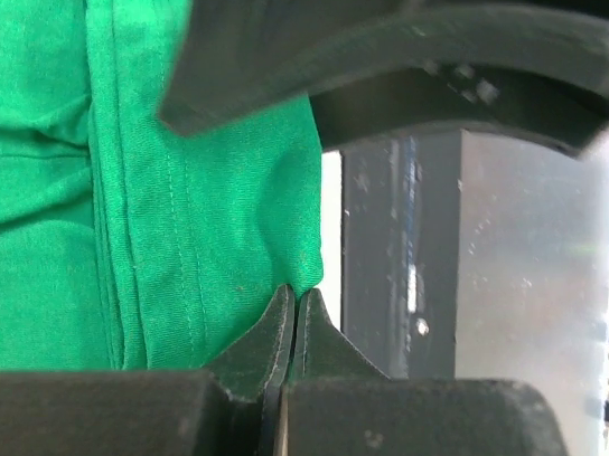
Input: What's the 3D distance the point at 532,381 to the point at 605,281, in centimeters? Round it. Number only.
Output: 22
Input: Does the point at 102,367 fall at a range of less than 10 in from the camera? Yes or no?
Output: yes
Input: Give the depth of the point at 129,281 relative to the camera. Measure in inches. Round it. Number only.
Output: 6
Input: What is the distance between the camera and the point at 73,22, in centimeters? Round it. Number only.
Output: 15
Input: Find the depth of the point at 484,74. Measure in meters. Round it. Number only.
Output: 0.15
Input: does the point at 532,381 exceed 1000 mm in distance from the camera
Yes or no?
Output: no
